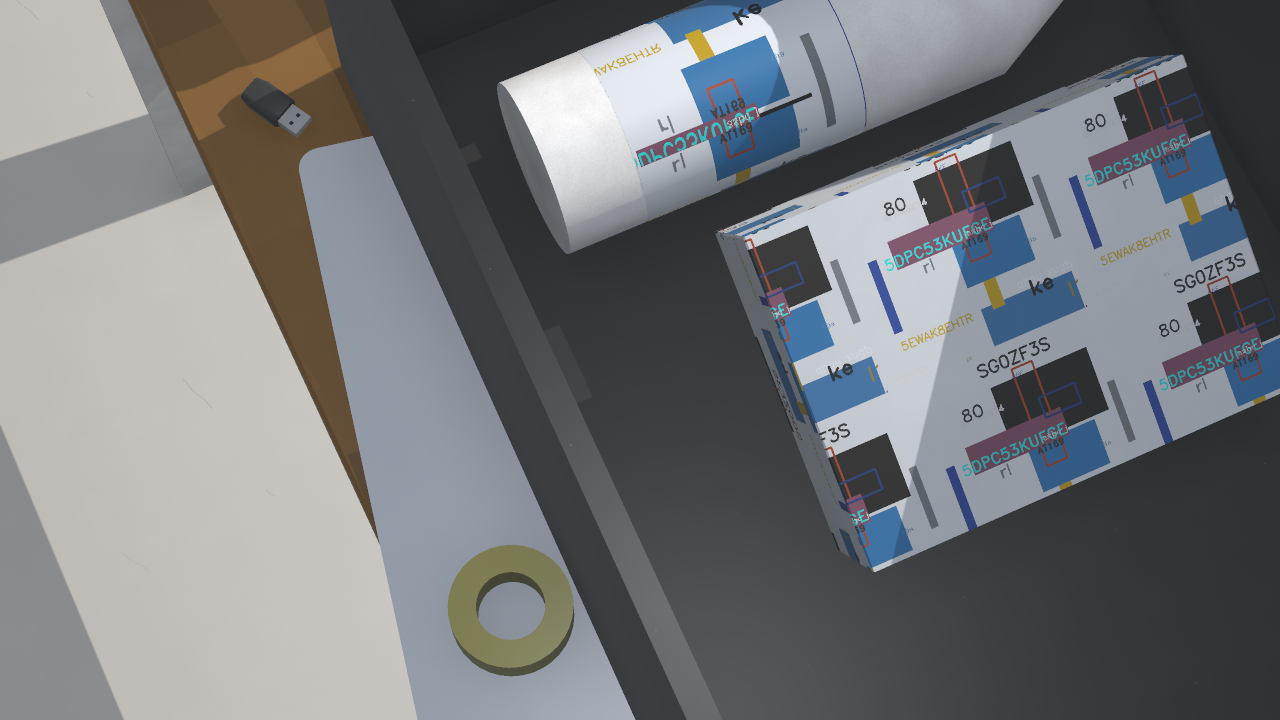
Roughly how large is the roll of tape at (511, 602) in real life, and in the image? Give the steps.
Real size ≈ 6.1 cm
Edges: (511, 545), (511, 675)
Size in pixels = 675 - 545 = 130 px
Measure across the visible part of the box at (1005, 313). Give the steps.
Real size ≈ 22.4 cm
Edges: (783, 406), (1239, 217)
Size in pixels = sqrt((1239 - 783)^2 + (406 - 217)^2) = 494 px
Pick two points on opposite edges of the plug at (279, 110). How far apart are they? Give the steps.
Real size ≈ 3.5 cm
Edges: (247, 87), (304, 127)
Size in pixels = sqrt((304 - 247)^2 + (127 - 87)^2) = 70 px
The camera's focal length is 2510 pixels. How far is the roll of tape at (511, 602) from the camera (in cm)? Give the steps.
Distance = focal length * real size / size in pixels = 2510 * 6.1 / 130 = 117.8 cm
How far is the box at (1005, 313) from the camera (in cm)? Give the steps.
Distance = focal length * real size / size in pixels = 2510 * 22.4 / 494 = 113.8 cm
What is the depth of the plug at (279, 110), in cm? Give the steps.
Distance = focal length * real size / size in pixels = 2510 * 3.5 / 70 = 125.5 cm
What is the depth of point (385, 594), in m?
1.826
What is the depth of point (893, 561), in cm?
112.7
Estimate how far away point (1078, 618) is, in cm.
117.4
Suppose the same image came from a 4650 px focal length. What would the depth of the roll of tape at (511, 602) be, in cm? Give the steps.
Distance = focal length * real size / size in pixels = 4650 * 6.1 / 130 = 218.2 cm
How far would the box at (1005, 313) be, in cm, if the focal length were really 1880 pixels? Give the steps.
Distance = focal length * real size / size in pixels = 1880 * 22.4 / 494 = 85.2 cm
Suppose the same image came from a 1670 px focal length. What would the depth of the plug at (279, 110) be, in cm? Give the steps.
Distance = focal length * real size / size in pixels = 1670 * 3.5 / 70 = 83.5 cm
